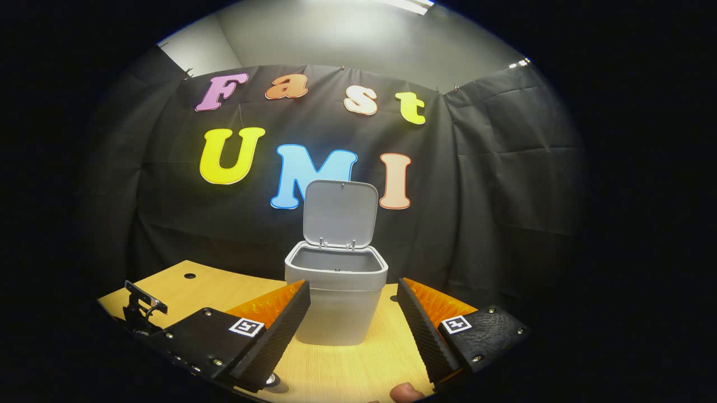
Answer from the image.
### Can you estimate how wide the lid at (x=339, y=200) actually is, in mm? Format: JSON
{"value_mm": 197}

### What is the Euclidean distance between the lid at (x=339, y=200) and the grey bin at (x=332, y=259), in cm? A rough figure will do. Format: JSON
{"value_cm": 19}

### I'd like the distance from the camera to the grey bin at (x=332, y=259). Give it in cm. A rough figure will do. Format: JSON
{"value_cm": 48}

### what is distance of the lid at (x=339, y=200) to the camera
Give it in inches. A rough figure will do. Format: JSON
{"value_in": 18}

